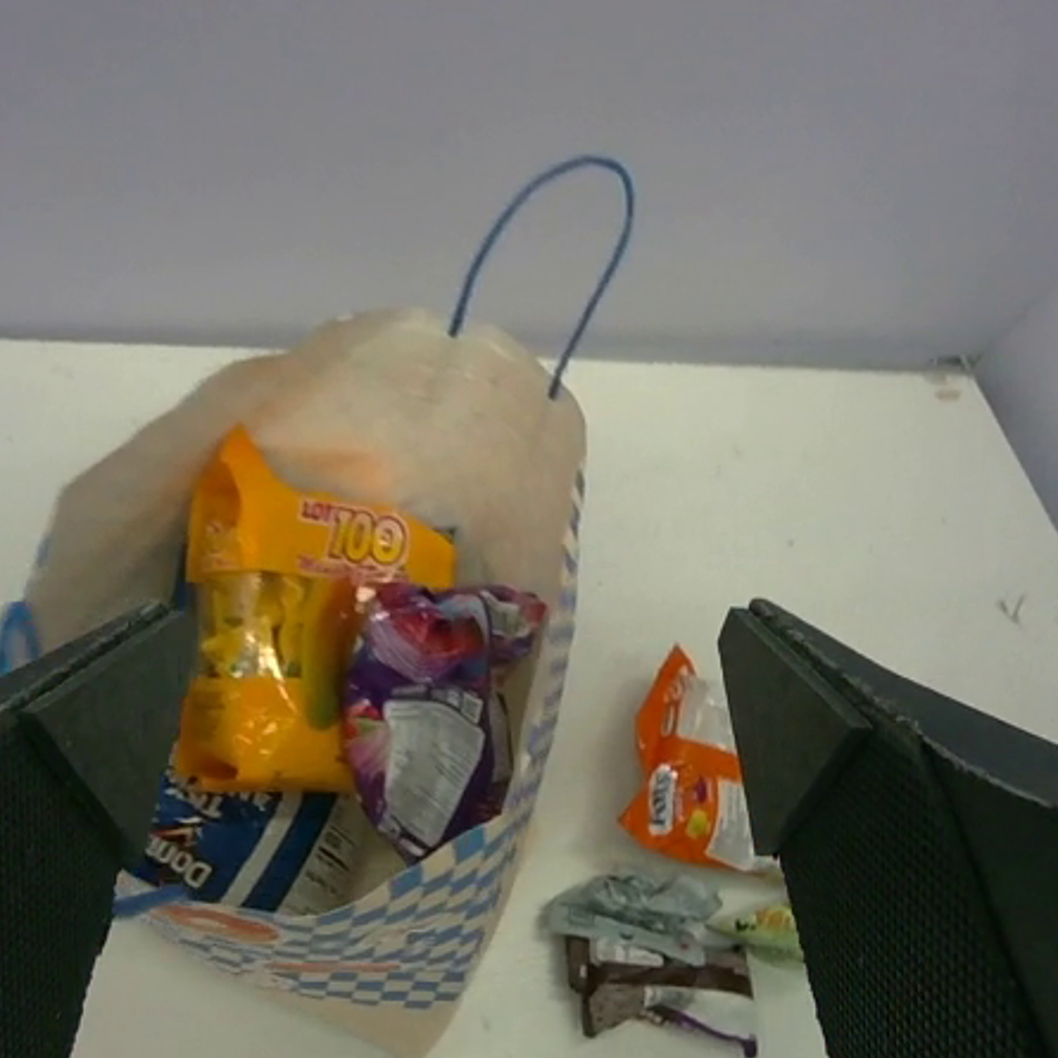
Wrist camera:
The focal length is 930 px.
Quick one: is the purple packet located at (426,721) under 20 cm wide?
yes

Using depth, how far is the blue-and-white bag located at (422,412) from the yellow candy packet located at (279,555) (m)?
0.13 m

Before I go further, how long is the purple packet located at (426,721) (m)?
0.12 m

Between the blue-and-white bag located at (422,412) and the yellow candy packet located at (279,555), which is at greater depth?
the blue-and-white bag

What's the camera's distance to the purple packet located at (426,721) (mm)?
429 mm

